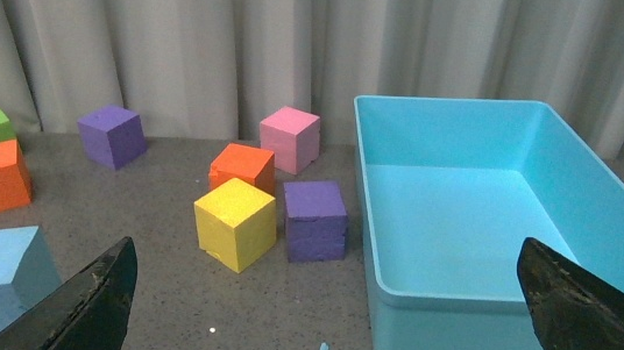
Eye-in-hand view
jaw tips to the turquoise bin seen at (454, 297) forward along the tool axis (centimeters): 14.2
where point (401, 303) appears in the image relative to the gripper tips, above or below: below
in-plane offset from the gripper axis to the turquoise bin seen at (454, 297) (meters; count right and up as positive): 0.109, -0.173
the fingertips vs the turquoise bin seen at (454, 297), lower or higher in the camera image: higher
